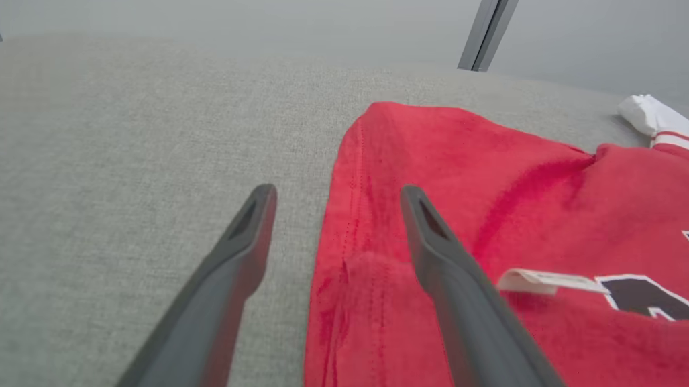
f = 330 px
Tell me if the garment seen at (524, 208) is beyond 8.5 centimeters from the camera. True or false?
True
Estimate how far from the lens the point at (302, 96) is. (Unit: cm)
About 26.0 centimeters
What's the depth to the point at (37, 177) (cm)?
About 17.5 centimeters
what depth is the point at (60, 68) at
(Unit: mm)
About 268 millimeters
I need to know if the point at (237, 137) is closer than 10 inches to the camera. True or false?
True
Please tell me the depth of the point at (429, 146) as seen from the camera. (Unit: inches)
About 7.8 inches
